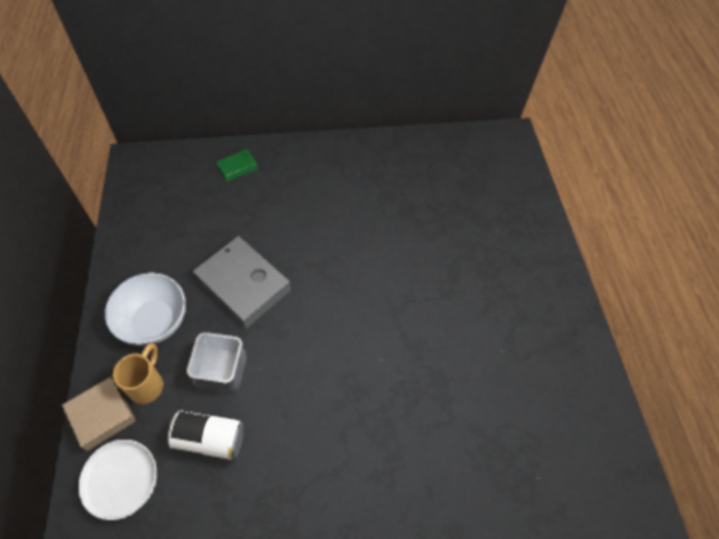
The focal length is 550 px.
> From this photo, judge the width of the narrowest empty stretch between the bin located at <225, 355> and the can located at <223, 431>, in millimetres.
55
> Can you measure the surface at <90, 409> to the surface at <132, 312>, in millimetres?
218
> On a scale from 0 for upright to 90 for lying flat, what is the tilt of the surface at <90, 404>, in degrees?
90
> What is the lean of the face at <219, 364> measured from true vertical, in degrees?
90
